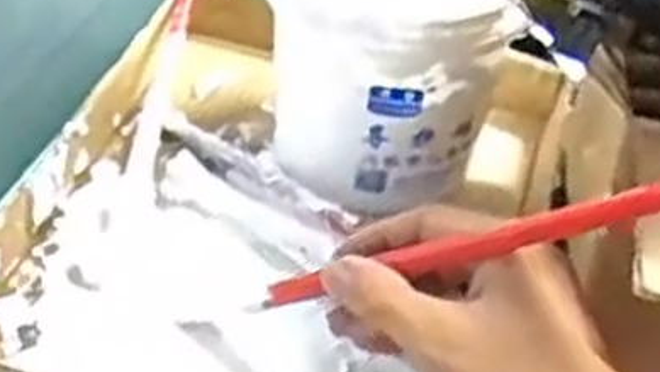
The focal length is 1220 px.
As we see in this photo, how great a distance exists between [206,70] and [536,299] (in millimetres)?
314

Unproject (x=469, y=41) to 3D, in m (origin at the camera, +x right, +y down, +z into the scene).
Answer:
(0.062, -0.065, 0.559)

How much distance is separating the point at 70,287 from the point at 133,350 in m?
0.05

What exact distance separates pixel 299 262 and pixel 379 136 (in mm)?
71

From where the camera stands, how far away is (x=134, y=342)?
0.54 metres

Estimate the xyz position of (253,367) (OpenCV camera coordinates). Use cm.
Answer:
(-3.4, 8.0, 53.5)

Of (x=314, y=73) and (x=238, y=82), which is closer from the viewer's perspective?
(x=314, y=73)

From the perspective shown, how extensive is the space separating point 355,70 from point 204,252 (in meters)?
0.11

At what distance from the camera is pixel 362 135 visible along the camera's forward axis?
1.927 feet

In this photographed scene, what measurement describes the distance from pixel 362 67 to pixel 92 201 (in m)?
0.15

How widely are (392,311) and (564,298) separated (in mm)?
59

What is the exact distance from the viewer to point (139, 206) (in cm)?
60.2

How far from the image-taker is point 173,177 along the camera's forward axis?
615mm

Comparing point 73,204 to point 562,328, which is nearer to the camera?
point 562,328

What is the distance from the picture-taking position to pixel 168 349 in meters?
0.54

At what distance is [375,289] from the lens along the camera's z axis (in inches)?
17.67

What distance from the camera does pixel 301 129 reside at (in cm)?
61.3

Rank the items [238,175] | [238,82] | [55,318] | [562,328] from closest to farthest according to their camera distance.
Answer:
[562,328] < [55,318] < [238,175] < [238,82]

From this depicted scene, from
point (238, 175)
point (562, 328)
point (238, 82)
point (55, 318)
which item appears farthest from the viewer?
point (238, 82)

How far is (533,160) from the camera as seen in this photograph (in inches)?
25.61

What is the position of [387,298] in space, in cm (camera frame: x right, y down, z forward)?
(2.0, 4.0, 44.2)

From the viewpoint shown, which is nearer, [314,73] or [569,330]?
[569,330]

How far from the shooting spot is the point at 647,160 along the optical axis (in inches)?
18.05
